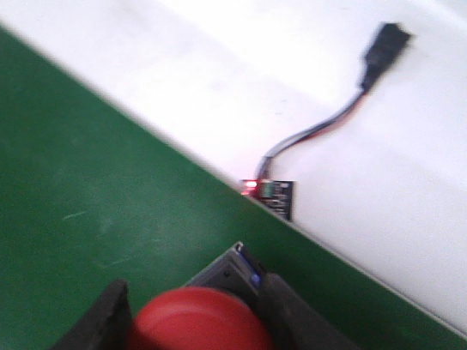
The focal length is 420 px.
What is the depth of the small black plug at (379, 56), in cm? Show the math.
Real span ~ 1.5 cm
Opposite edges: (369, 49), (390, 64)
Apparent span = sqrt((390 - 369)**2 + (64 - 49)**2) = 26 px
Distance = focal length * real span / apparent span = 420 * 1.5 / 26 = 24.2 cm
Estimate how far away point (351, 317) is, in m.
0.191
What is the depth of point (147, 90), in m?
0.282
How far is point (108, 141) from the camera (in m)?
0.210
